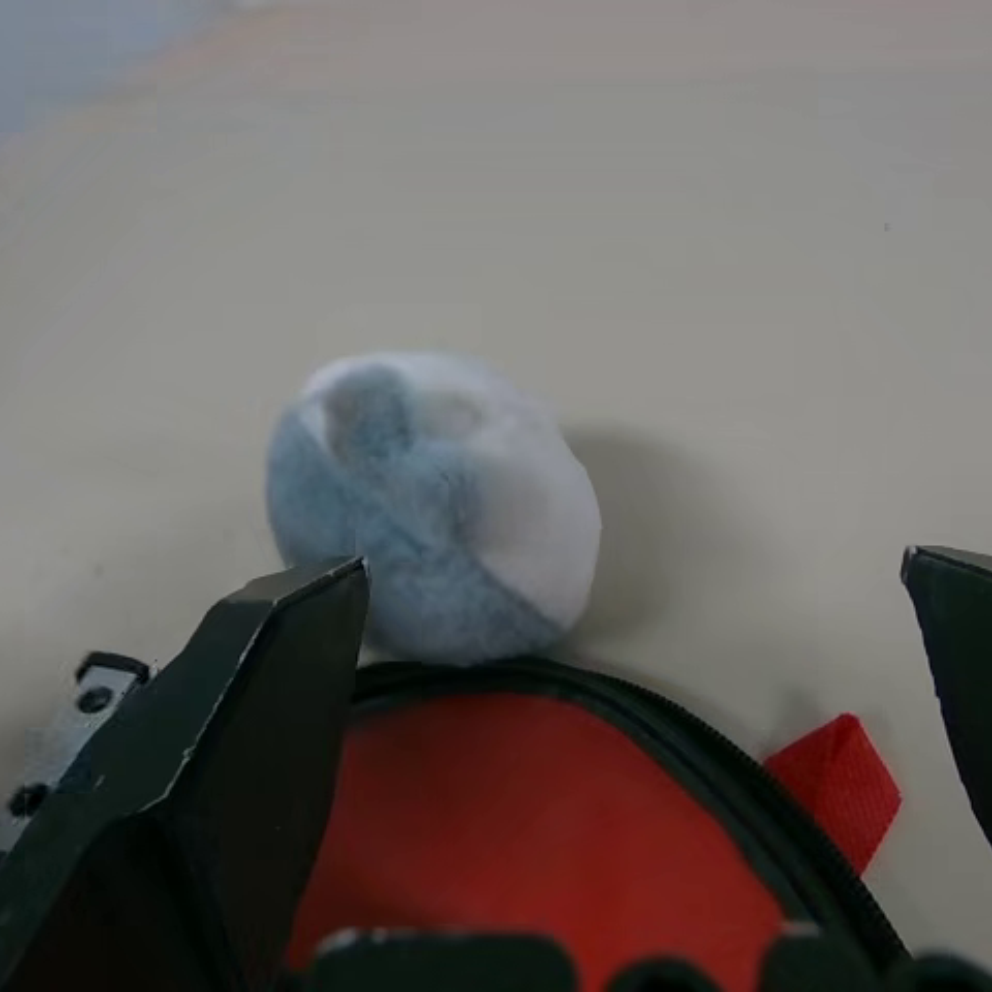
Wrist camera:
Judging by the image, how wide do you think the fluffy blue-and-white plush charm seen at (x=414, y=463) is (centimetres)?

7.0 cm

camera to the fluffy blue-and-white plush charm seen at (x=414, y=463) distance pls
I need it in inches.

6.0 in

